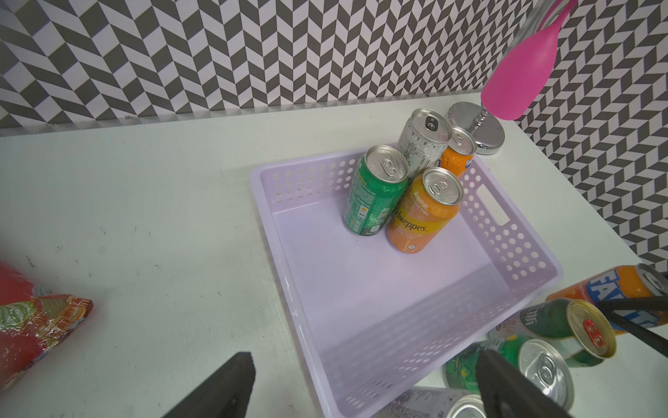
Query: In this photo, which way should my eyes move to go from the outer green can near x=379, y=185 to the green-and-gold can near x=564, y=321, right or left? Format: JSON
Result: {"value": "right"}
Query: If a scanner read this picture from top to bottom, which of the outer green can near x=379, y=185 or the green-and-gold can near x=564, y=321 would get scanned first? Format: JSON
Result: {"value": "the outer green can"}
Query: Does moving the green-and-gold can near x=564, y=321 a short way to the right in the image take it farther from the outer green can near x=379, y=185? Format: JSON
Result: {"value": "yes"}
